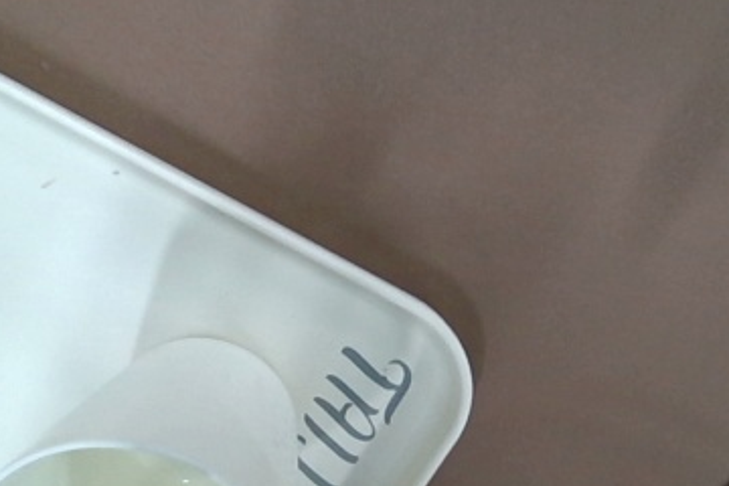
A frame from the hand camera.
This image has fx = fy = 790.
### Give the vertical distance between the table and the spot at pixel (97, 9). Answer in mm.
~0 millimetres

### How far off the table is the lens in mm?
~225 millimetres

